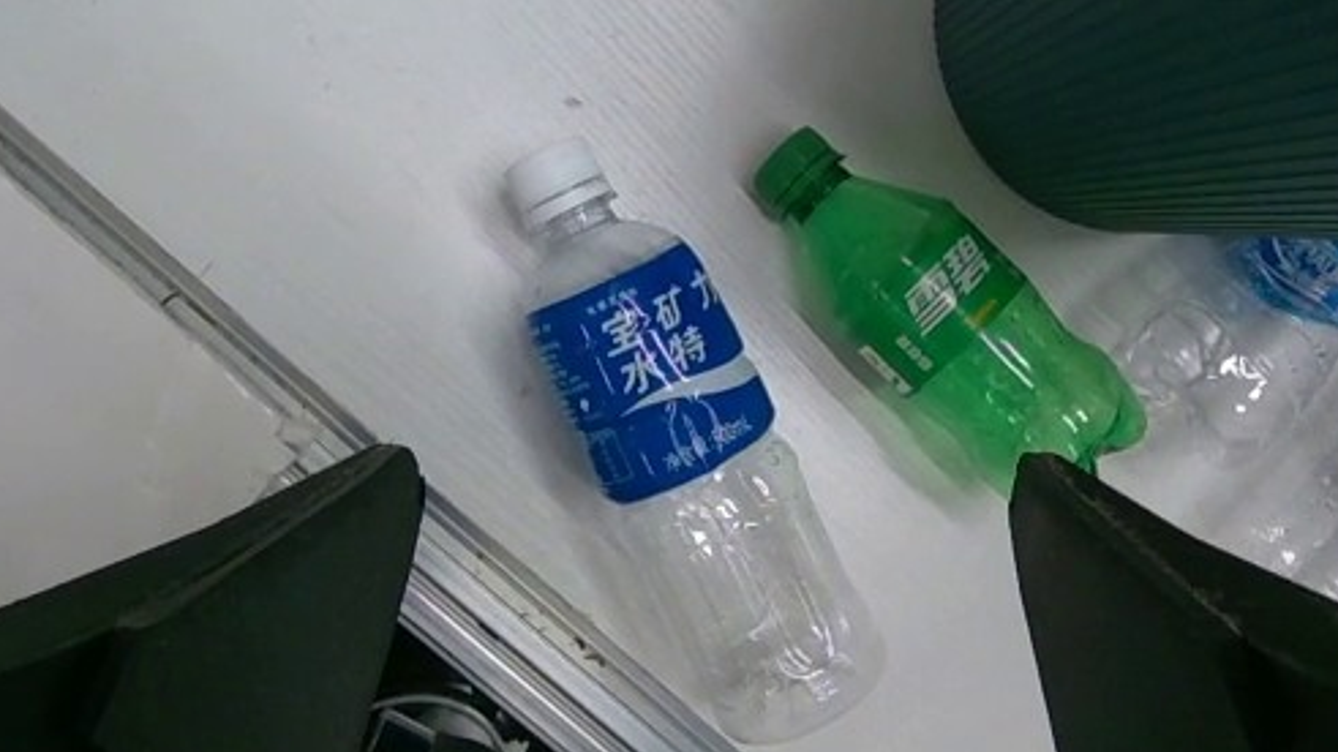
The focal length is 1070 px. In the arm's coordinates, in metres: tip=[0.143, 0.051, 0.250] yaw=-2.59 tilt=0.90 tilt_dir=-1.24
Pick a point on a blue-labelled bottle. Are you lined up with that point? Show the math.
Blue-labelled bottle: pixel (663, 396)
Going straight down, the gripper lands at: (579, 396)
Error right in the picture ≈ 0.026 m
Error up in the picture ≈ 0.000 m
Picture right, in the arm's axes = (cos(yaw), sin(yaw)) = (cos(-2.59), sin(-2.59)) = (-0.852, -0.524)
Picture up, in the arm's axes = (-sin(yaw), cos(yaw)) = (0.524, -0.852)
Move = error right * picture right + error up * picture up = 0.026 * (-0.852, -0.524) + 0.000 * (0.524, -0.852) = (-0.022, -0.014) m
Goal = tip + move = (0.143, 0.051) + (-0.022, -0.014) = (0.121, 0.037) m
Distance to move = sqrt((-0.022)^2 + (-0.014)^2) = 0.026 m
Lined up (within 0.02 m)? 0.026 >= 0.02, so no
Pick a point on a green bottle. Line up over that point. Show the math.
Green bottle: pixel (966, 344)
Going straight down, the gripper lands at: (579, 396)
Error right in the picture ≈ 0.127 m
Error up in the picture ≈ 0.016 m
Picture right, in the arm's axes = (cos(yaw), sin(yaw)) = (cos(-2.59), sin(-2.59)) = (-0.852, -0.524)
Picture up, in the arm's axes = (-sin(yaw), cos(yaw)) = (0.524, -0.852)
Move = error right * picture right + error up * picture up = 0.127 * (-0.852, -0.524) + 0.016 * (0.524, -0.852) = (-0.100, -0.080) m
Goal = tip + move = (0.143, 0.051) + (-0.100, -0.080) = (0.043, -0.029) m
Distance to move = sqrt((-0.100)^2 + (-0.080)^2) = 0.128 m
Lined up to begin with (within 0.02 m)? 0.128 >= 0.02, so no
